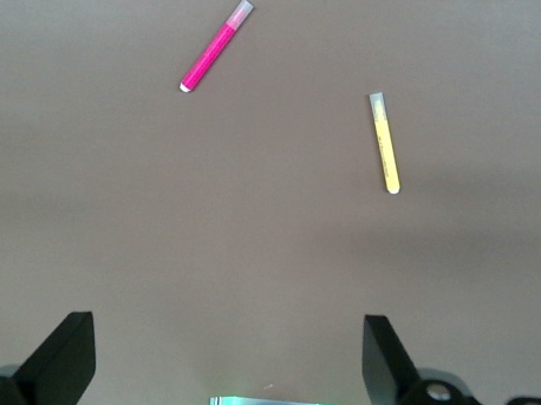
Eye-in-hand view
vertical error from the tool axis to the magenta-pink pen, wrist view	Up 0.120 m
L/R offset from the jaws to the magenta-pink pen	Left 0.068 m
